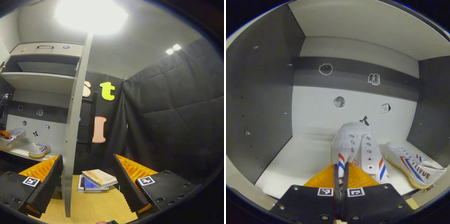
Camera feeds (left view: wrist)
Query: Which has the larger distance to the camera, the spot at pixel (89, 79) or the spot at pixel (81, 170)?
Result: the spot at pixel (89, 79)
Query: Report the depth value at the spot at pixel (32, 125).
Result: Around 527 mm.
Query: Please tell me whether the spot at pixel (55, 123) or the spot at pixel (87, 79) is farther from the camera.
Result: That would be the spot at pixel (87, 79).
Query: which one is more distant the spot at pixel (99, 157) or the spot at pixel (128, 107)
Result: The spot at pixel (128, 107) is further away.
